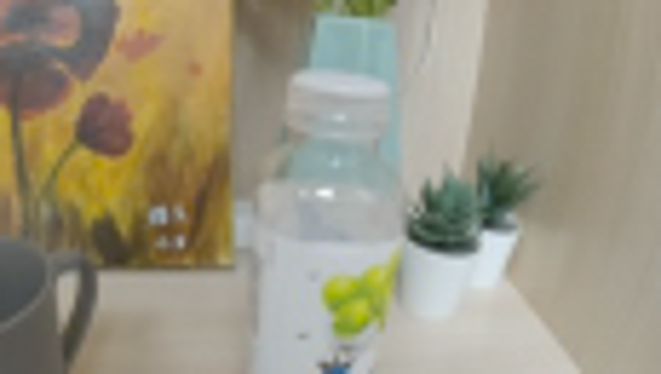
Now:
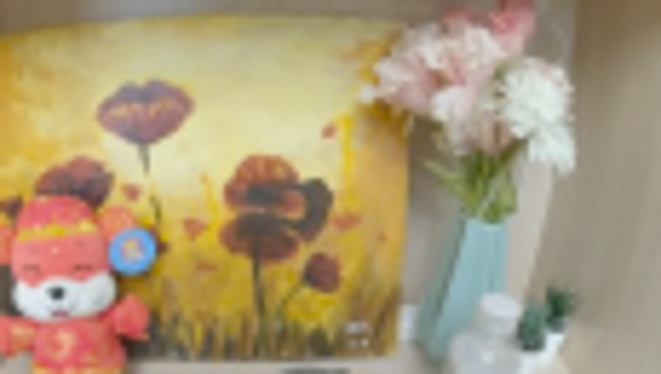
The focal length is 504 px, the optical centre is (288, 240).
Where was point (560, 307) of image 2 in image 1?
[502, 194]
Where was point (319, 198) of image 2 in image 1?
[99, 14]
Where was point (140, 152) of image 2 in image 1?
out of view
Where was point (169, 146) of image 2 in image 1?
out of view
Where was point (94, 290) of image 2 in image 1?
out of view
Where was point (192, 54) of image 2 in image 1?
out of view
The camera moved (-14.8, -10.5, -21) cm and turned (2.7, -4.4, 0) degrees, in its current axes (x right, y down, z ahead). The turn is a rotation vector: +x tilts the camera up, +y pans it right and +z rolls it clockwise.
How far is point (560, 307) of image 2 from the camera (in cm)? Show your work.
Same point in image 1: (502, 194)
Lens distortion: too large to triangulate
Estimated depth ≈ 56.9 cm
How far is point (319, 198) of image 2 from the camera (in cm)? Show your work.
Same point in image 1: (99, 14)
Lens distortion: too large to triangulate
Estimated depth ≈ 55.6 cm
